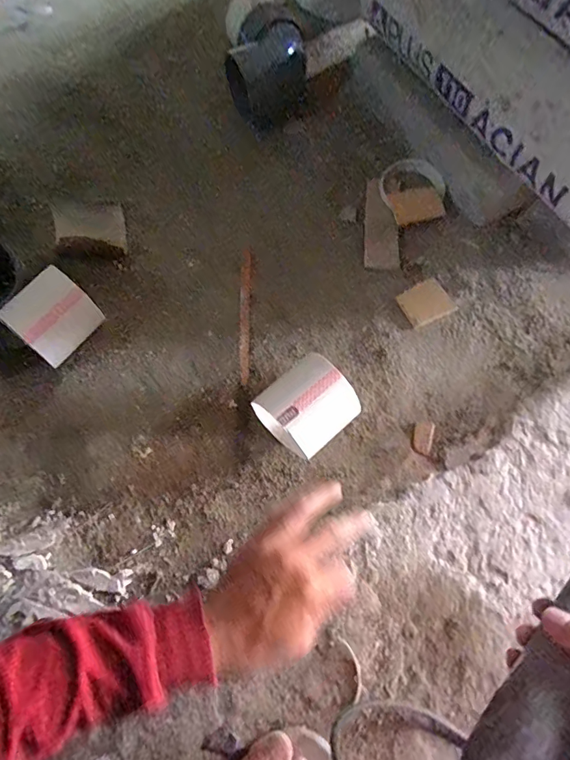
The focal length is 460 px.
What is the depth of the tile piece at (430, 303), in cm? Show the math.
Edges: (405, 316), (445, 291)
True span ≈ 6.2 cm
Span in pixels = √((445 - 405)² + (316 - 291)²) = 47 px
Depth = focal length × true span / span in pixels = 460 × 6.2 / 47 = 60.7 cm
